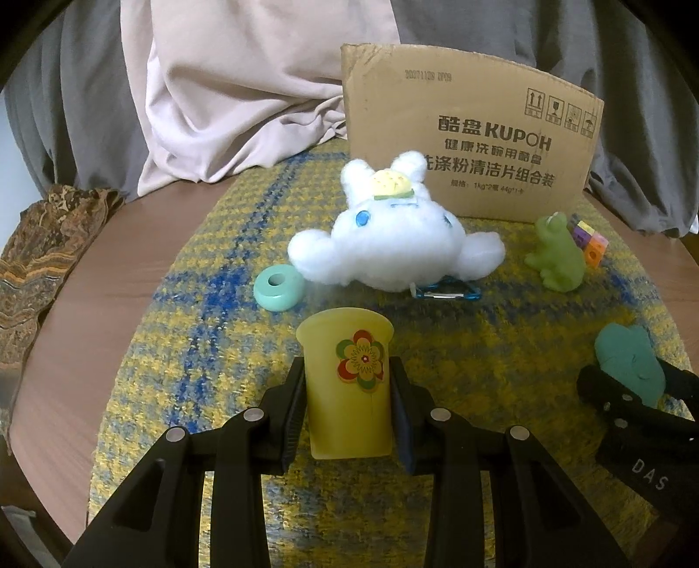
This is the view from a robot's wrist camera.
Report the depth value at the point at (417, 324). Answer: Looks like 156 mm.
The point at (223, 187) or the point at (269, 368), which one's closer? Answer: The point at (269, 368), I think.
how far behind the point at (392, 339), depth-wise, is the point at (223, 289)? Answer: By about 39 mm.
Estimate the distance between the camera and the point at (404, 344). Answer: Approximately 148 mm.
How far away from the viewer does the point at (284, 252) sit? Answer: Somewhere near 211 mm.
